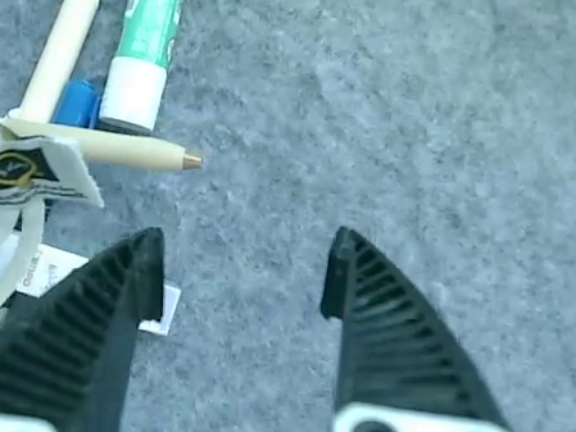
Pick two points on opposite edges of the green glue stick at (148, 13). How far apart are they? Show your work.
Actual span: about 1.9 cm
Endpoints: (126, 8), (178, 21)
Apparent span = sqrt((178 - 126)^2 + (21 - 8)^2) = 54 px
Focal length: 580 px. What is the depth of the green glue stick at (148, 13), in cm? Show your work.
Distance from the camera = focal length * actual span / apparent span = 580 * 1.9 / 54 = 20.4 cm
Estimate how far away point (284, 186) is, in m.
0.210
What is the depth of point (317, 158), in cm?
21.2
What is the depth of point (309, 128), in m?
0.214
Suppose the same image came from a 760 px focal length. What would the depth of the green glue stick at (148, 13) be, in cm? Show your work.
Distance from the camera = focal length * actual span / apparent span = 760 * 1.9 / 54 = 26.7 cm
